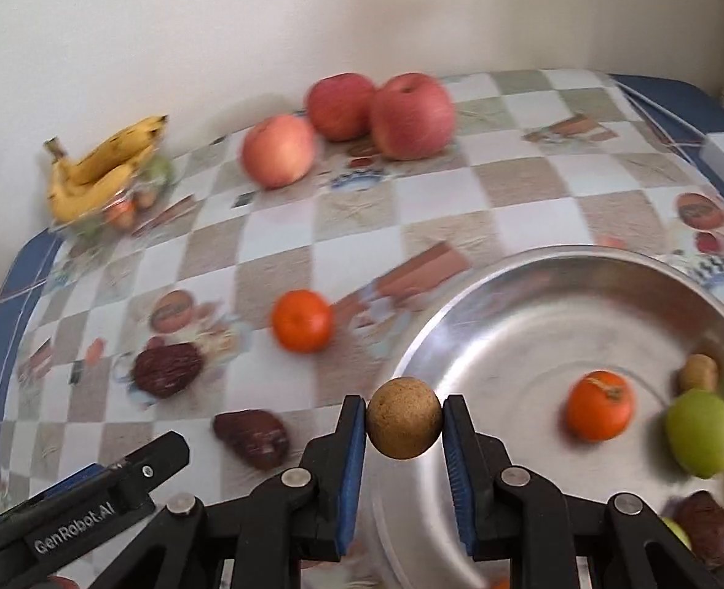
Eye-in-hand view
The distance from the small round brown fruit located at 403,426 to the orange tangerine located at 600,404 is 4 inches.
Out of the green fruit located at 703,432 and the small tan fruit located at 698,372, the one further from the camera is the small tan fruit.
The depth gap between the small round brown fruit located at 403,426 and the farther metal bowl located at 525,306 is 4 inches.
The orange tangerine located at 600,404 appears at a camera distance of 6 inches.
